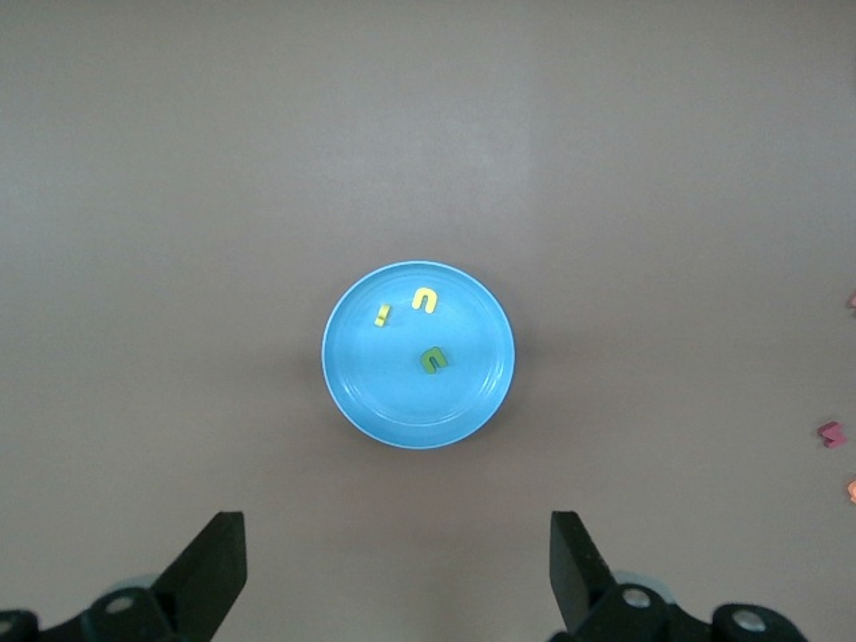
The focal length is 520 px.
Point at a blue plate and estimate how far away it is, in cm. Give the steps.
Position in the image: (417, 377)
Endpoints: (351, 287), (485, 422)
Size in pixels = √((485 − 351)² + (422 − 287)²) = 190 px
True size ≈ 19.7 cm
Distance = focal length × true size ÷ size in pixels = 520 × 19.7 ÷ 190 = 53.9 cm
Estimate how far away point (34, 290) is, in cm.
54.5
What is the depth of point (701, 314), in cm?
55.0
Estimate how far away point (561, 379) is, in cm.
56.1
